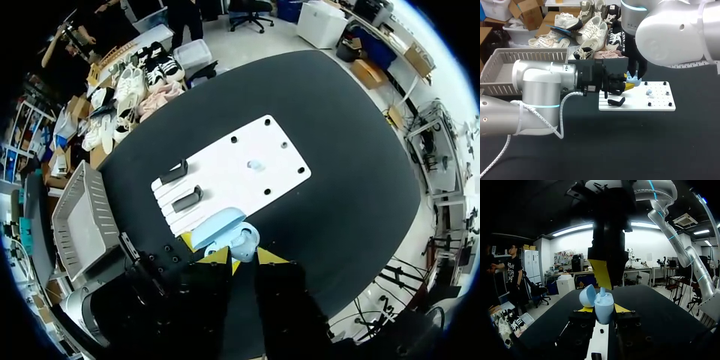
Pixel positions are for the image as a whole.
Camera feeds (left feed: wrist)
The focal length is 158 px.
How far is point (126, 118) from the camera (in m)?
0.514
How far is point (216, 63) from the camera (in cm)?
98.2
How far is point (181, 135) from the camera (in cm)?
32.1
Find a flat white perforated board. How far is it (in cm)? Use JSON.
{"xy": [226, 176], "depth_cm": 29.8}
